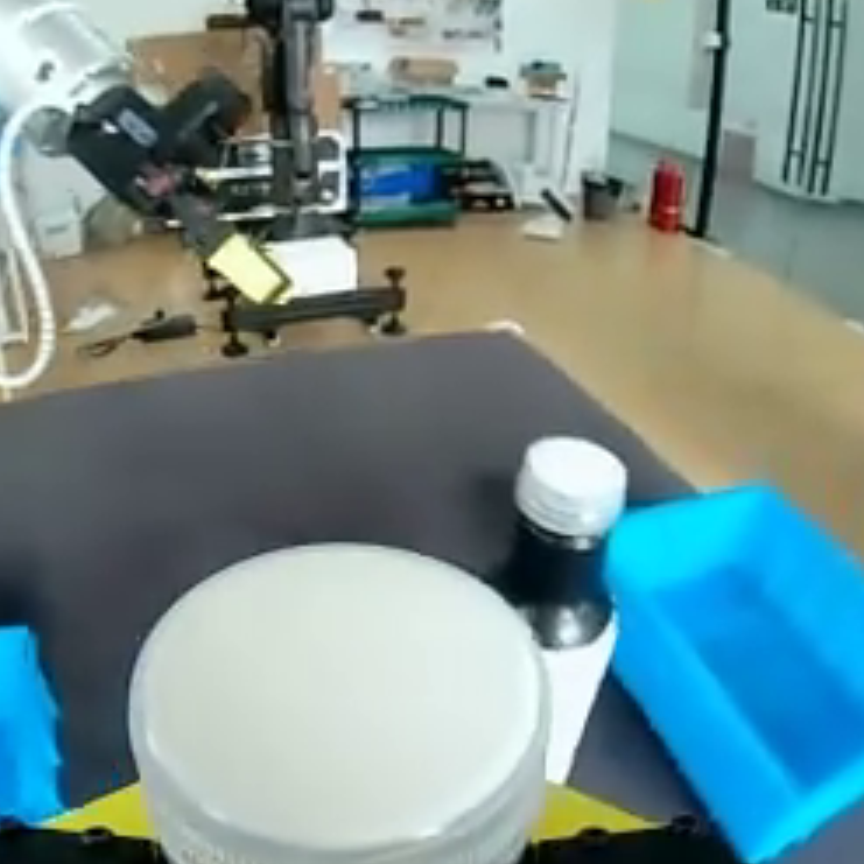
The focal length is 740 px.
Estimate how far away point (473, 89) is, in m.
4.007
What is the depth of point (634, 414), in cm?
226.8
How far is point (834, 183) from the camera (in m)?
3.030
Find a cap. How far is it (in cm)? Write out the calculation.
Location: (571, 491)
Opposite edges: (515, 487), (624, 487)
Size in pixels = 624 - 515 = 109 px
Physical size: about 4.1 cm
Depth = focal length * physical size / size in pixels = 740 * 4.1 / 109 = 27.8 cm
